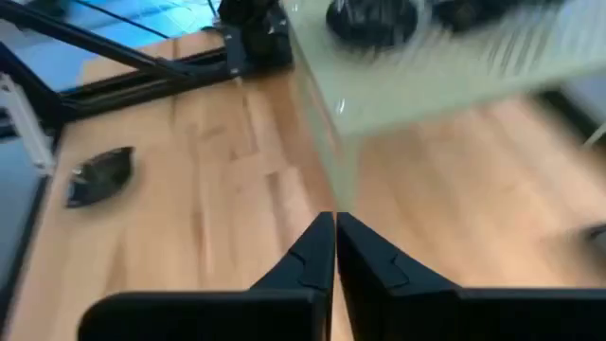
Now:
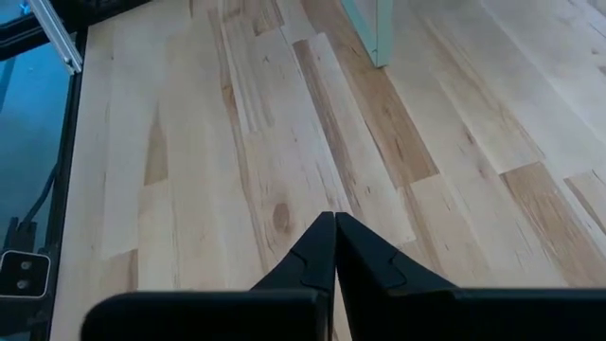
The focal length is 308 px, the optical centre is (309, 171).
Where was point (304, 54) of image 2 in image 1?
[276, 188]
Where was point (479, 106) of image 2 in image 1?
[434, 268]
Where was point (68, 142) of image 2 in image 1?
[21, 259]
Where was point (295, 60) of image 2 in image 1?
[267, 194]
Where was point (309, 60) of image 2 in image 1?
[279, 195]
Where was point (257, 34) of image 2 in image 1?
[232, 159]
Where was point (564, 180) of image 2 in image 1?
out of view
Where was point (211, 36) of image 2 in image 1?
[188, 154]
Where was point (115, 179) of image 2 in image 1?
[67, 312]
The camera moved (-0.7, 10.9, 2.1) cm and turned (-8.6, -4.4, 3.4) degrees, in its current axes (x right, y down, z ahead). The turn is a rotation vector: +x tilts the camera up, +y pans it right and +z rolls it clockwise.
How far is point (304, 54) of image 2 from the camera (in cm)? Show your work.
Same point in image 1: (276, 188)
Lens distortion: small
With the camera's turn undone = (276, 188) rotated by (8.6, 4.4, -3.4) degrees = (299, 143)
Shift in y = 143 − 54 = 89 px
Pixels from centre = 143 − 171 = -28 px
Depth = (focal length × move down − pixels from centre × move ahead) / shift = (308 × 10.9 − (-28) × 2.1) / 89 = (3357.2 − (-58.8)) / 89 = 3416 / 89 = 38.4 cm
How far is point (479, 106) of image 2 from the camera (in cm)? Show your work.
Same point in image 1: (434, 268)
Lens distortion: small
With the camera's turn undone = (434, 268) rotated by (8.6, 4.4, -3.4) degrees = (462, 213)
Shift in y = 213 − 106 = 107 px
Pixels from centre = 213 − 171 = 42 px
Depth = (focal length × move down − pixels from centre × move ahead) / shift = (308 × 10.9 − 42 × 2.1) / 107 = (3357.2 − 88.2) / 107 = 3269 / 107 = 30.6 cm
